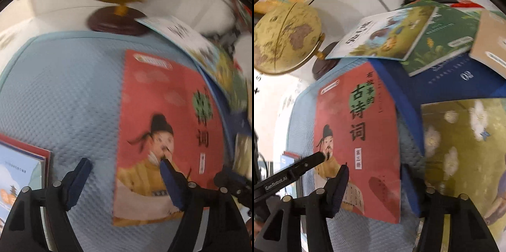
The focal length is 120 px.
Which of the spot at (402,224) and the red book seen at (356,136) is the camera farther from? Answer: The red book seen at (356,136).
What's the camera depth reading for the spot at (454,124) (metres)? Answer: 0.095 m.
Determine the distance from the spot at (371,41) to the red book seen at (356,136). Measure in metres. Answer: 0.174 m.
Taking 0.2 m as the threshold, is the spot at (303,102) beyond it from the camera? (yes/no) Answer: Yes.
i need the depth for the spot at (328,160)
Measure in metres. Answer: 0.182 m.
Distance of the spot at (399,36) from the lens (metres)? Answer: 0.150 m.
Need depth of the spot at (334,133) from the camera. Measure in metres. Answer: 0.187 m.
